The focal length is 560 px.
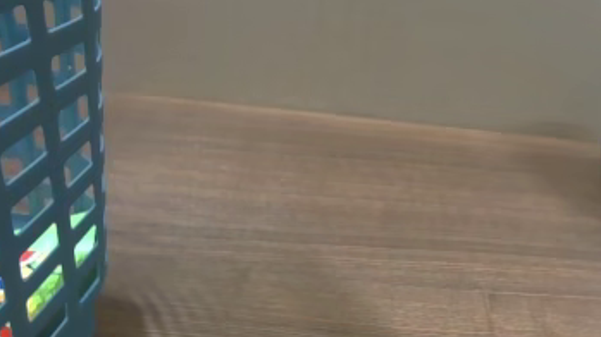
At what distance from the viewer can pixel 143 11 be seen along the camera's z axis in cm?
61.2

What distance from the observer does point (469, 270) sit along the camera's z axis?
391 millimetres

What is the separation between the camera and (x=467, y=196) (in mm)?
483

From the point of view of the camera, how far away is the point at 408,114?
24.28 inches

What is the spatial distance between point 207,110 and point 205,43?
0.070 metres

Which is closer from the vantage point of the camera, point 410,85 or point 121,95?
point 410,85

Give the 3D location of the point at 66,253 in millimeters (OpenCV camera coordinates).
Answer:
(-107, 40, 280)

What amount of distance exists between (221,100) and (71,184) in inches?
15.04

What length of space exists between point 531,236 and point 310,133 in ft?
0.820

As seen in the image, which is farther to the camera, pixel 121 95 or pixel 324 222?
pixel 121 95

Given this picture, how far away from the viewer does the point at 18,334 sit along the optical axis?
0.803 feet

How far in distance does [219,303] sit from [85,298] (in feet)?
0.264

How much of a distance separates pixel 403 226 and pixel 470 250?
0.188 feet

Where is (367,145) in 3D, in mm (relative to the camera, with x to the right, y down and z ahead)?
(69, -23, 564)

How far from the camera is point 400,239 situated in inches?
16.66

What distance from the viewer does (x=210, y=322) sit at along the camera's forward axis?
34.6 centimetres

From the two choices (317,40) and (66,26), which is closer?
(66,26)

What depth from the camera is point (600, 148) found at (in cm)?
57.6

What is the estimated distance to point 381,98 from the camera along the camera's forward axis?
0.613 m

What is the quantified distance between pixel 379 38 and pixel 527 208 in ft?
0.775

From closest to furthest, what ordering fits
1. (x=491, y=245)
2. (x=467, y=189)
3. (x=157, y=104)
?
1. (x=491, y=245)
2. (x=467, y=189)
3. (x=157, y=104)

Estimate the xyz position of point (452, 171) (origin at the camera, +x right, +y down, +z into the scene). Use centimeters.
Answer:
(14.5, 0.2, 52.1)

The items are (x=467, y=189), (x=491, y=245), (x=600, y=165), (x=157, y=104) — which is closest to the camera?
(x=491, y=245)
